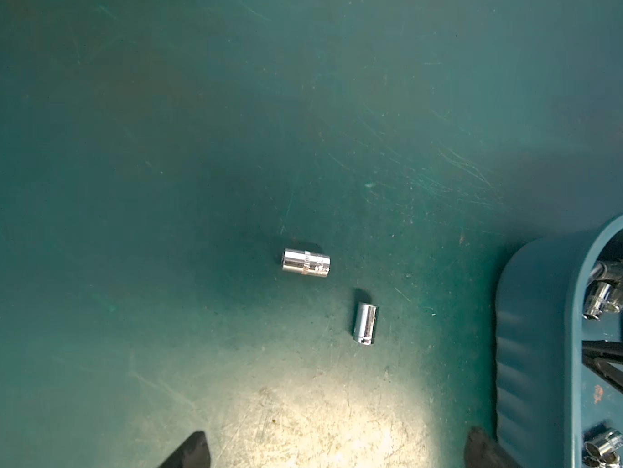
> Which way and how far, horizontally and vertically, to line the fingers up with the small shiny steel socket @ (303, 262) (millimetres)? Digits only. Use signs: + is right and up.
[-18, 8]
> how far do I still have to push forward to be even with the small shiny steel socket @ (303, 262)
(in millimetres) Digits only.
78
